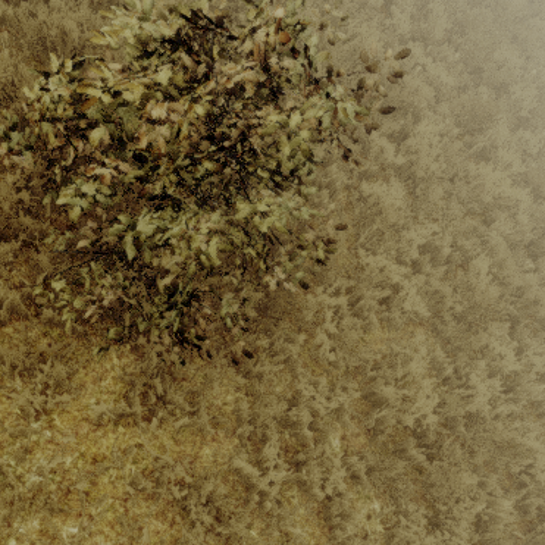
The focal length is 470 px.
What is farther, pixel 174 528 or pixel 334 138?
pixel 174 528

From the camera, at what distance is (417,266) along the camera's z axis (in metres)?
6.26

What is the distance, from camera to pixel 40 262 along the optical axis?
3.90 m

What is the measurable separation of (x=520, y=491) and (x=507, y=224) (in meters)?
3.65

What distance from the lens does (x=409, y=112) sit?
7.08m

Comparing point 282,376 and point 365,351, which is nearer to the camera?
point 282,376

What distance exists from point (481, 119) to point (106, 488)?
25.9ft

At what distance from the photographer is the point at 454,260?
254 inches

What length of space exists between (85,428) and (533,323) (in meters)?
5.76

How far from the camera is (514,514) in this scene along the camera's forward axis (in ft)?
15.2

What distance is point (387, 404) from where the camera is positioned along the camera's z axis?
4880 millimetres

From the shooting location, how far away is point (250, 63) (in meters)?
2.72

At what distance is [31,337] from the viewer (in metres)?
3.92

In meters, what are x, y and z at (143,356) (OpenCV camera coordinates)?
(-1.21, 0.80, 4.27)

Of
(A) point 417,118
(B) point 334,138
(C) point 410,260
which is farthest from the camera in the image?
(A) point 417,118

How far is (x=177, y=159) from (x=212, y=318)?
217cm

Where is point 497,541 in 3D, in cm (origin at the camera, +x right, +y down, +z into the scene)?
(228, 276, 468)

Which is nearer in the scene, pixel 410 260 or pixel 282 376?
pixel 282 376

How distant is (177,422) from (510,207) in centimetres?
621

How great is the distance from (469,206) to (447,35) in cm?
465

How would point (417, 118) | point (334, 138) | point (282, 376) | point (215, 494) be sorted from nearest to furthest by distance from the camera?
point (334, 138)
point (215, 494)
point (282, 376)
point (417, 118)

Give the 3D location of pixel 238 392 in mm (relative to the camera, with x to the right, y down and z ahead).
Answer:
(-339, 1196, 4499)

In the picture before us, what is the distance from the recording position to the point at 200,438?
4.13 meters
